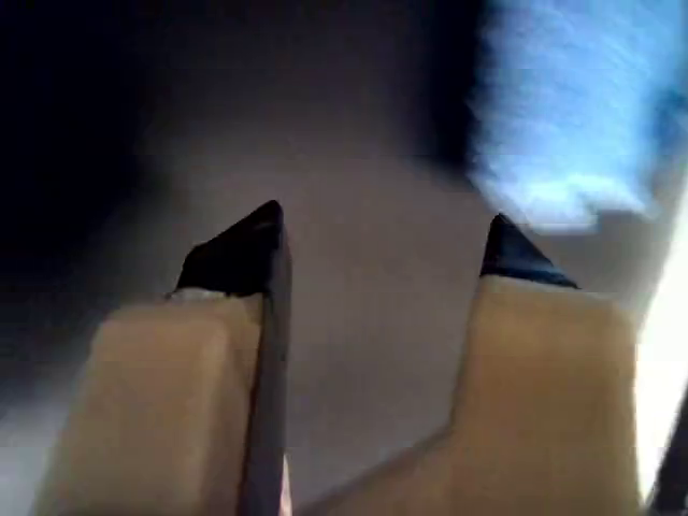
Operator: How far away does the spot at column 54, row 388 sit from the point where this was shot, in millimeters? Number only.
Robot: 145
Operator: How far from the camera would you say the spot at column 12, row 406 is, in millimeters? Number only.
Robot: 141
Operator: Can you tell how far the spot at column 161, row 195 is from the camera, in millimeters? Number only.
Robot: 145
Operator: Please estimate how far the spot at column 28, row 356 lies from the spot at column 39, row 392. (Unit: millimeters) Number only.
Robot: 11
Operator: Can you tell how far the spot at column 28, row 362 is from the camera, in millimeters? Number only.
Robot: 140
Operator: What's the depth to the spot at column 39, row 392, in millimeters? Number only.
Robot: 143
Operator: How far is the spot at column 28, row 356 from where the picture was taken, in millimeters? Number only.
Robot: 140
